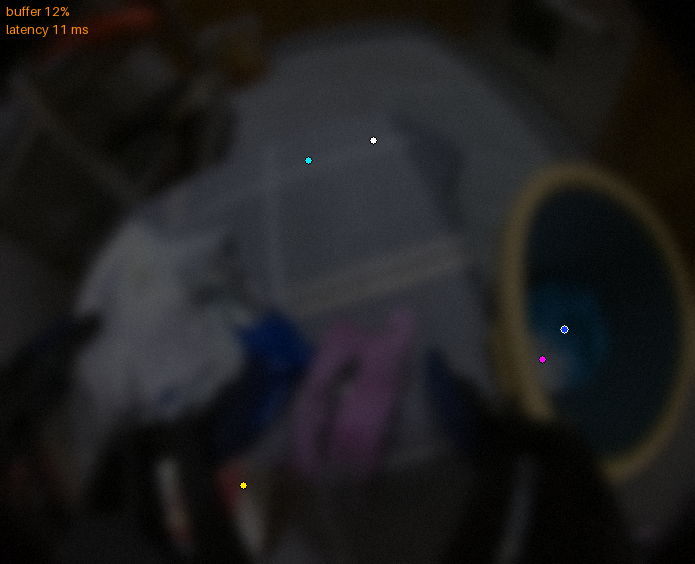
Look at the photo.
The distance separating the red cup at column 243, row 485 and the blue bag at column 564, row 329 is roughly 0.409m.
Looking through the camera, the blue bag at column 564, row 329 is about 0.285m away.
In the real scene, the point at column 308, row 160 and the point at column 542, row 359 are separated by 0.358m, point to point.
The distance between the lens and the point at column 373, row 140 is 0.229m.
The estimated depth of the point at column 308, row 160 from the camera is 0.235m.
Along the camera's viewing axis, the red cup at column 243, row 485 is 0.114m out.
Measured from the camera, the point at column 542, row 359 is 0.266m away.
